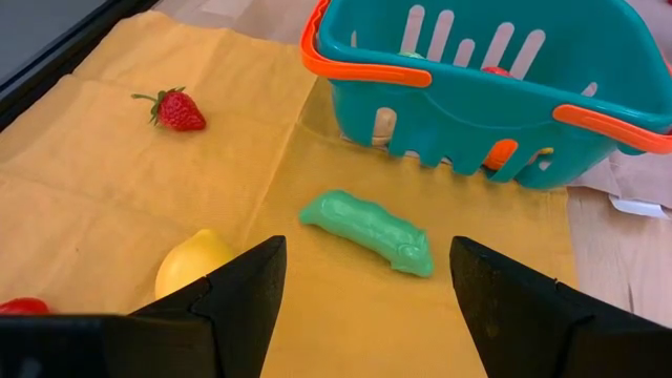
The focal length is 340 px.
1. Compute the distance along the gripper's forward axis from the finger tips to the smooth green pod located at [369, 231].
9.4 centimeters.
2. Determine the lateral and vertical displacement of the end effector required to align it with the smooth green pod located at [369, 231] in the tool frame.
Right 0.8 centimeters, down 3.9 centimeters.
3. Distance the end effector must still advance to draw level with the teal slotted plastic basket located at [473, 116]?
10.3 centimeters.
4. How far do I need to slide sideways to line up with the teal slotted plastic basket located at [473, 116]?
Right 6.7 centimeters.
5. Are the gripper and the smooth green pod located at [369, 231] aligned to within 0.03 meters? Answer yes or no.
No.
